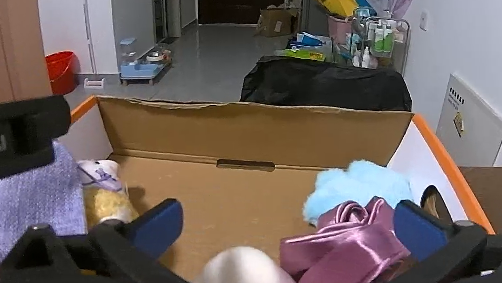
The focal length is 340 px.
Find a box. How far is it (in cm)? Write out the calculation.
Pixel: (274, 21)
Endpoints: (277, 36), (278, 7)
Apparent span = √((278 − 277)² + (36 − 7)²) = 29 px
Actual span ≈ 34.1 cm
Depth = focal length × actual span / apparent span = 340 × 34.1 / 29 = 399.8 cm
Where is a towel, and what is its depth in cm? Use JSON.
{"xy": [364, 179], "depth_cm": 26.1}
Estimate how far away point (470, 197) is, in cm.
19.2
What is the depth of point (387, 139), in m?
0.315
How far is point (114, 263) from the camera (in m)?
0.065
